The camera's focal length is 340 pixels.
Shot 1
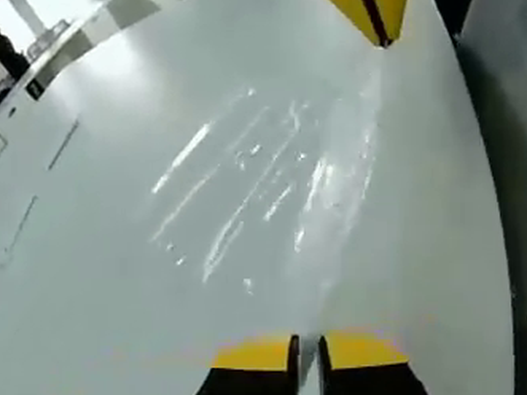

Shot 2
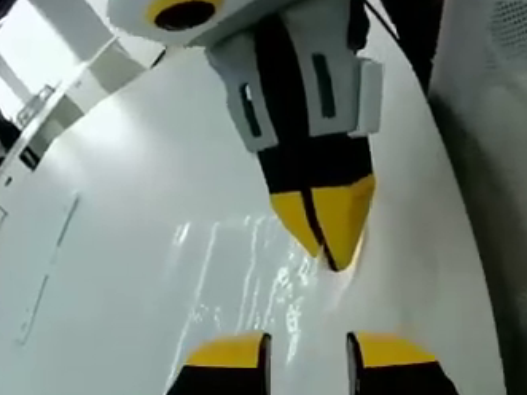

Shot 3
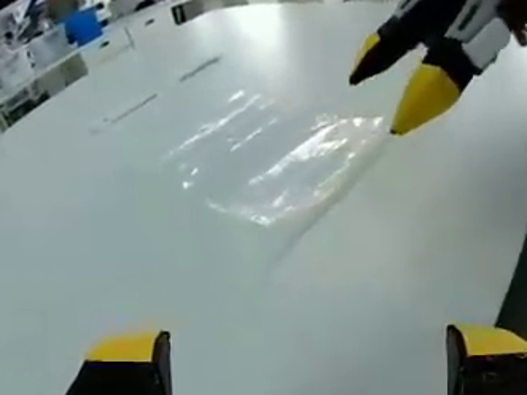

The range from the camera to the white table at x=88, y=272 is 26.8cm.
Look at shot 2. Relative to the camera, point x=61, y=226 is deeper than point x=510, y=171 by 36.7cm.
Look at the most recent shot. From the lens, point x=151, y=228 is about 29.0cm away.
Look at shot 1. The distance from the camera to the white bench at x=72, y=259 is 29.9cm.
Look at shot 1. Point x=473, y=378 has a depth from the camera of 11.2cm.
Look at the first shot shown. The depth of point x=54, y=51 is 212.5cm.
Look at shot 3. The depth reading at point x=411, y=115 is 20.4cm.
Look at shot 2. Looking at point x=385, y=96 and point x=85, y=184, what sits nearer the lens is point x=385, y=96.
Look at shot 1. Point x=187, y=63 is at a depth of 43.7cm.
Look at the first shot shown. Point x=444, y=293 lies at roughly 14.0cm from the camera.
